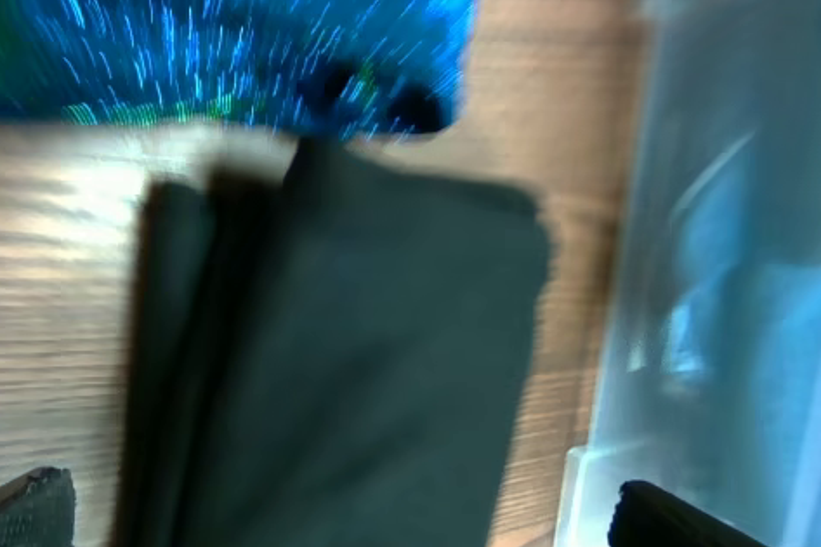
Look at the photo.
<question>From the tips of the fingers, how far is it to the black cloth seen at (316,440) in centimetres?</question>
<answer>Looks like 6.0 centimeters.</answer>
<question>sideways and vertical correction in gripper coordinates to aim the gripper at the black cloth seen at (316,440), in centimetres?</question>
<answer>Go 0.6 centimeters left and 3.0 centimeters down.</answer>
